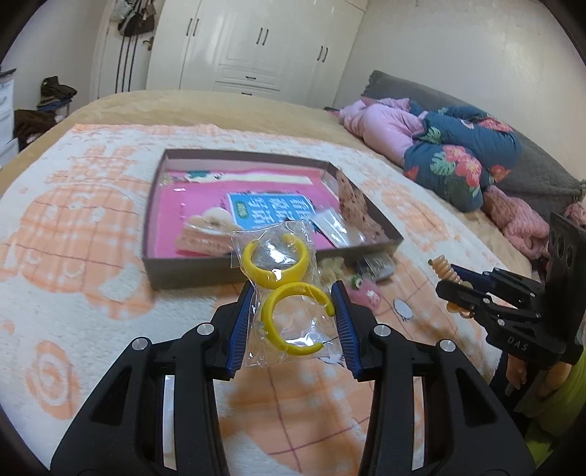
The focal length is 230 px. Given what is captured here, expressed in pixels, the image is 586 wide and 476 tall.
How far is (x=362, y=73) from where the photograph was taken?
2.122 meters

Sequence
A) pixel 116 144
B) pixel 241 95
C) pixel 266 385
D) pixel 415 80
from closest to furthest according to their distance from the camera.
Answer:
1. pixel 266 385
2. pixel 116 144
3. pixel 241 95
4. pixel 415 80

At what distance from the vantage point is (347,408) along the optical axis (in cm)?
12.5

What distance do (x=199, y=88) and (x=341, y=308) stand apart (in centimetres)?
268.4

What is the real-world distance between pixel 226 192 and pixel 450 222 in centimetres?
54.4

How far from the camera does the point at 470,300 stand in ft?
0.449

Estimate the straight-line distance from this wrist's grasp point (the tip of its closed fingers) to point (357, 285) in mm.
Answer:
85

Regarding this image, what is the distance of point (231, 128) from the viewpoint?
577 millimetres

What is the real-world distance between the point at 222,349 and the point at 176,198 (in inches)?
9.81

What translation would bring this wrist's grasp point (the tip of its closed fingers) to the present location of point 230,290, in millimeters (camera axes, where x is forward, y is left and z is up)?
(60, 55, -15)

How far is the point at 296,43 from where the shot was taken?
1950mm

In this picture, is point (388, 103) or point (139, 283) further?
point (388, 103)

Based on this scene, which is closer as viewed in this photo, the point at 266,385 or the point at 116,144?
the point at 266,385

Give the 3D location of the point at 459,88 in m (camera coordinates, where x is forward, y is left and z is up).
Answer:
(1.179, -1.383, 1.199)

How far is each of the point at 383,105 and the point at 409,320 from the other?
1.029 metres

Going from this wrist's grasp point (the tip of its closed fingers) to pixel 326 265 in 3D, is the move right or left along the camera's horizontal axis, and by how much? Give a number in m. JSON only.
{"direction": "right", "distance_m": 0.032}

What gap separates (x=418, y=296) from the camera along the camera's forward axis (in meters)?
0.245

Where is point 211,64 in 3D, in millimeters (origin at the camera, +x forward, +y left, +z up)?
(1824, 874, 1828)

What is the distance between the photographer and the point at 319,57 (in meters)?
2.159

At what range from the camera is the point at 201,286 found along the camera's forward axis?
0.182 meters

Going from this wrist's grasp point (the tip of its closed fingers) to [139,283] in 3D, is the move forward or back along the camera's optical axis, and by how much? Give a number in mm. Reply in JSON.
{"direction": "forward", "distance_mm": 31}

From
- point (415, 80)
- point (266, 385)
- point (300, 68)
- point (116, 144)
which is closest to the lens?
point (266, 385)

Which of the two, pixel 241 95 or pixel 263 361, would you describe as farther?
pixel 241 95

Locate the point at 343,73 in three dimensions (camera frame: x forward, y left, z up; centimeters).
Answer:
(239.8, -68.0, 212.7)

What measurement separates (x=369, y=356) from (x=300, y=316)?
0.045 metres

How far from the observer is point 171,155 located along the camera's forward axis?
0.298 meters

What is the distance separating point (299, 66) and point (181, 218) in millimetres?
2786
